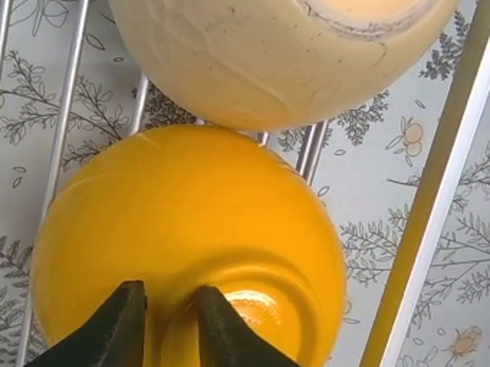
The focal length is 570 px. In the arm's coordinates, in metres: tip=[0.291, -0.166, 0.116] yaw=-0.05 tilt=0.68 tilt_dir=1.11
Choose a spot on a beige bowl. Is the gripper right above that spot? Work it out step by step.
Beige bowl: at (273, 2)
Where the gripper would land: (164, 292)
Error right in the image ≈ 0.023 m
Error up in the image ≈ 0.073 m
Image right, in the arm's axes = (cos(yaw), sin(yaw)) = (cos(-0.05), sin(-0.05)) = (0.999, -0.050)
Image up, in the arm's axes = (-sin(yaw), cos(yaw)) = (0.050, 0.999)
Move = error right × image right + error up × image up = 0.023 × (0.999, -0.050) + 0.073 × (0.050, 0.999) = (0.027, 0.072) m
Target = tip + move = (0.291, -0.166) + (0.027, 0.072) = (0.318, -0.094) m
Length of the move = √(0.027² + 0.072²) = 0.077 m
Lined up (within 0.02 m)? 0.077 ≥ 0.02, so no
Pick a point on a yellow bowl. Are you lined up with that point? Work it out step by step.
Yellow bowl: at (183, 209)
Where the gripper would land: (164, 292)
Error right in the image ≈ 0.009 m
Error up in the image ≈ 0.020 m
Image right, in the arm's axes = (cos(yaw), sin(yaw)) = (cos(-0.05), sin(-0.05)) = (0.999, -0.050)
Image up, in the arm's axes = (-sin(yaw), cos(yaw)) = (0.050, 0.999)
Move = error right × image right + error up × image up = 0.009 × (0.999, -0.050) + 0.020 × (0.050, 0.999) = (0.010, 0.020) m
Target = tip + move = (0.291, -0.166) + (0.010, 0.020) = (0.301, -0.146) m
Length of the move = √(0.010² + 0.020²) = 0.022 m
Lined up (within 0.02 m)? 0.022 ≥ 0.02, so no
